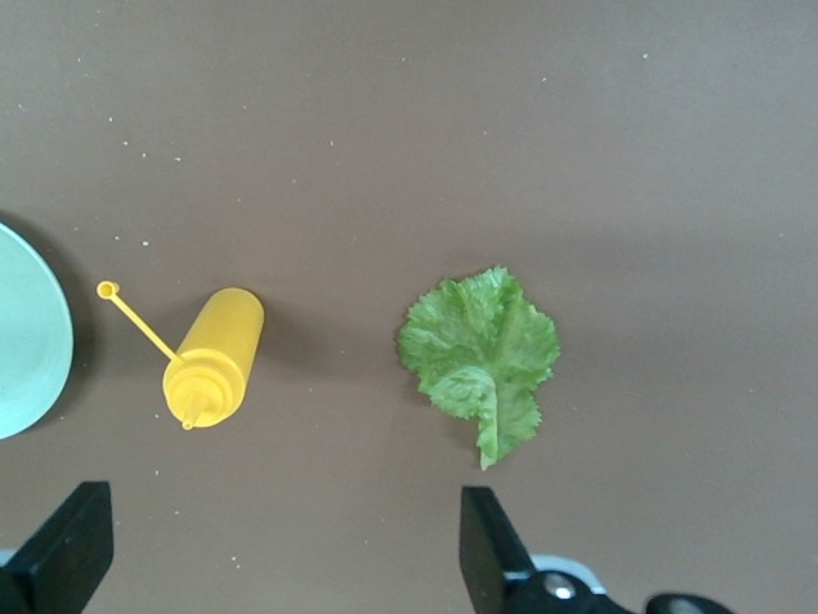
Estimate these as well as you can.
Input: Looking at this image, would you say the gripper sits to the right of the green lettuce leaf? Return a boolean.
Output: False
Input: Should the robot shift its gripper right or left to make more space between the gripper and the yellow bottle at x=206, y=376?
Output: Right
Input: Does pushing the gripper 30 centimetres ahead make its fingertips undershoot the yellow bottle? Return a boolean.
Output: False
Input: Will the fingertips stop short of the green lettuce leaf if the gripper is pushed forward 63 centimetres? Return a boolean.
Output: False
